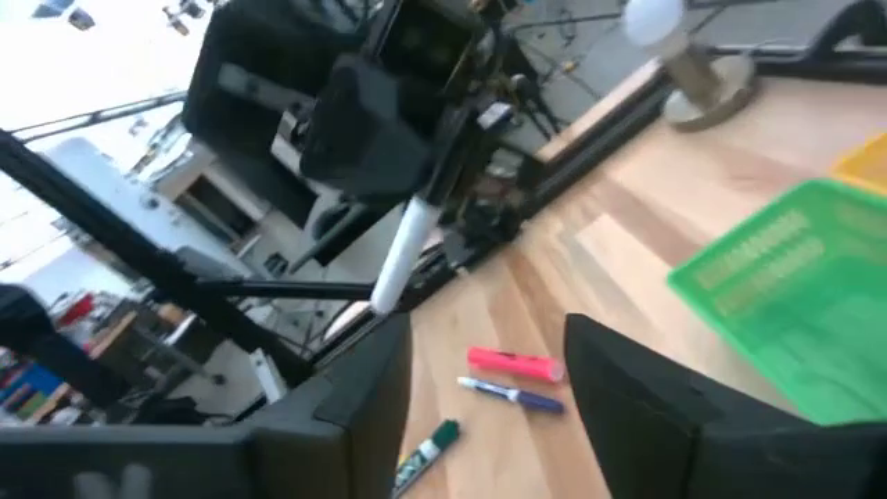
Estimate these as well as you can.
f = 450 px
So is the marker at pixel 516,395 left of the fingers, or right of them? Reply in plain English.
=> Aligning the TCP with the marker at pixel 516,395 requires a shift to the right.
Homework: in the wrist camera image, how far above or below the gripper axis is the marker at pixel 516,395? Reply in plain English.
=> On the wrist cam picture, the marker at pixel 516,395 is away from where the fingers aim, vertically, by 20.1 cm down.
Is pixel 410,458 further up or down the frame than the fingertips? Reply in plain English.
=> In the frame, pixel 410,458 appears further down.
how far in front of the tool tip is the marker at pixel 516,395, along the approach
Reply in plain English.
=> The forward offset of the marker at pixel 516,395 from the gripper's fingertips along the tool axis is 22.9 cm.
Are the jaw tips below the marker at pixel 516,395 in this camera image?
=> No.
